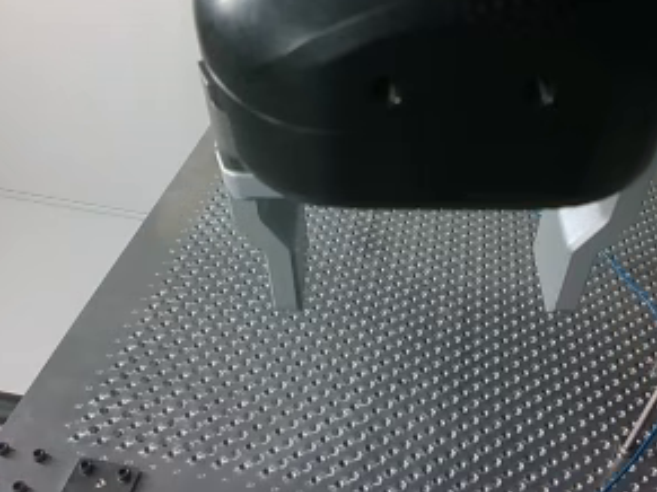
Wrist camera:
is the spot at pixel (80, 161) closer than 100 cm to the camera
No.
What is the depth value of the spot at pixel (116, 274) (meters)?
Approximately 0.743 m.
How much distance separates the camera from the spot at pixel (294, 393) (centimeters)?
Approximately 63.3 cm.
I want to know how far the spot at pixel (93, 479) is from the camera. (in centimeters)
Approximately 54.9 cm.
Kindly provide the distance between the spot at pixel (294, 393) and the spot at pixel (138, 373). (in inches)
Approximately 5.6 in.
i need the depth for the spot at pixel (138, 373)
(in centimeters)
Approximately 64.1 cm.
